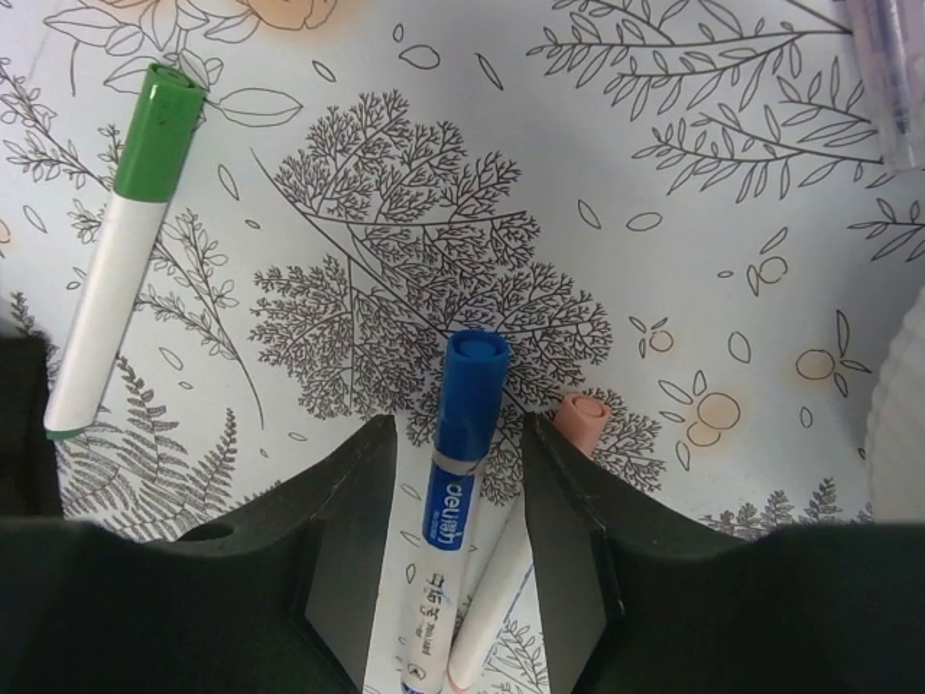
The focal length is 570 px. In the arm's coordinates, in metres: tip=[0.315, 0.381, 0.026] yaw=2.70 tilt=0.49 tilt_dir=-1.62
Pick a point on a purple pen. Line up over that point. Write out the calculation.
Purple pen: at (888, 28)
Spot straight below the gripper: (457, 426)
Gap right in the picture ~ 0.078 m
Gap up in the picture ~ 0.091 m
Picture right, in the arm's axes = (cos(yaw), sin(yaw)) = (cos(2.70), sin(2.70)) = (-0.904, 0.427)
Picture up, in the arm's axes = (-sin(yaw), cos(yaw)) = (-0.427, -0.904)
Move = gap right * picture right + gap up * picture up = 0.078 * (-0.904, 0.427) + 0.091 * (-0.427, -0.904) = (-0.109, -0.049) m
New position = tip + move = (0.315, 0.381) + (-0.109, -0.049) = (0.206, 0.332) m
Length of the move = sqrt((-0.109)**2 + (-0.049)**2) = 0.120 m
Already lined up (within 0.02 m)? 0.120 >= 0.02, so no
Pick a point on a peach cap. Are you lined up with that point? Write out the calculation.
Peach cap: at (583, 415)
Spot straight below the gripper: (457, 426)
Gap right in the picture ~ 0.032 m
Gap up in the picture ~ 0.005 m
Picture right, in the arm's axes = (cos(yaw), sin(yaw)) = (cos(2.70), sin(2.70)) = (-0.904, 0.427)
Picture up, in the arm's axes = (-sin(yaw), cos(yaw)) = (-0.427, -0.904)
Move = gap right * picture right + gap up * picture up = 0.032 * (-0.904, 0.427) + 0.005 * (-0.427, -0.904) = (-0.031, 0.009) m
New position = tip + move = (0.315, 0.381) + (-0.031, 0.009) = (0.284, 0.390) m
Length of the move = sqrt((-0.031)**2 + 0.009**2) = 0.032 m
Lined up (within 0.02 m)? 0.032 >= 0.02, so no
